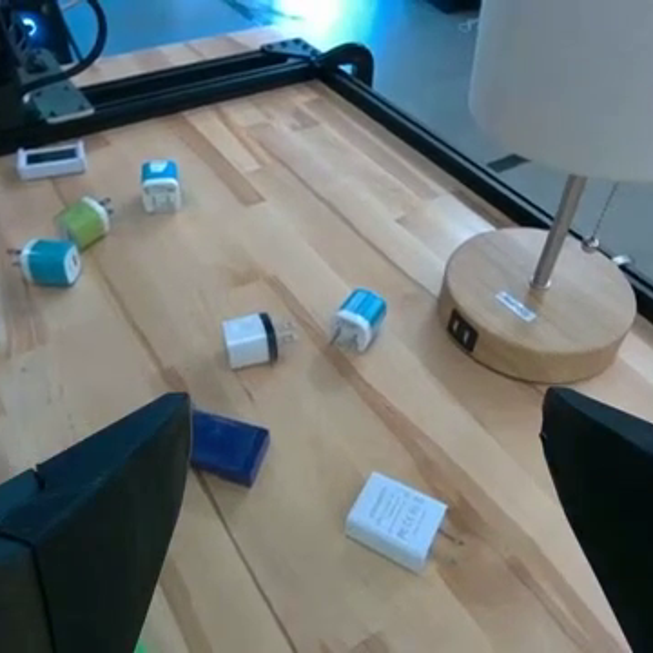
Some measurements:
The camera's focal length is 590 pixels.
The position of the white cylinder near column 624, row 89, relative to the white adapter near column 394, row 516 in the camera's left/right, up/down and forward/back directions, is 0.098 m to the right, 0.210 m up and 0.057 m back.
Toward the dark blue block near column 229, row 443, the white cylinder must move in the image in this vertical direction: down.
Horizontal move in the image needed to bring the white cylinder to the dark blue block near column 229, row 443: left.
